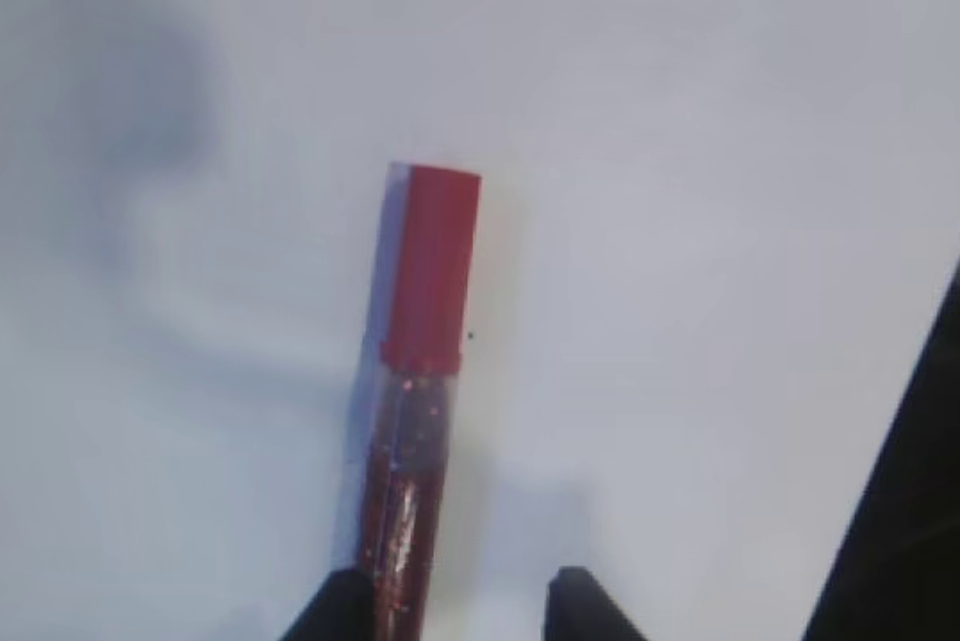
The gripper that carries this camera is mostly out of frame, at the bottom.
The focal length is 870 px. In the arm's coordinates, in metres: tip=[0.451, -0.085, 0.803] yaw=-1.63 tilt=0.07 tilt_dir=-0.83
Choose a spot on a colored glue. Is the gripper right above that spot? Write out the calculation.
Colored glue: at (413, 465)
Spot straight below the gripper: (449, 516)
Offset right in the image ~ -0.007 m
Offset up in the image ~ 0.011 m
Image right, in the arm's axes = (cos(yaw), sin(yaw)) = (cos(-1.63), sin(-1.63)) = (-0.059, -0.998)
Image up, in the arm's axes = (-sin(yaw), cos(yaw)) = (0.998, -0.059)
Move = offset right * image right + offset up * image up = -0.007 * (-0.059, -0.998) + 0.011 * (0.998, -0.059) = (0.011, 0.006) m
Goal = tip + move = (0.451, -0.085) + (0.011, 0.006) = (0.462, -0.079) m
Length of the move = sqrt(0.011**2 + 0.006**2) = 0.013 m
Lined up (within 0.02 m)? 0.013 < 0.02, so yes
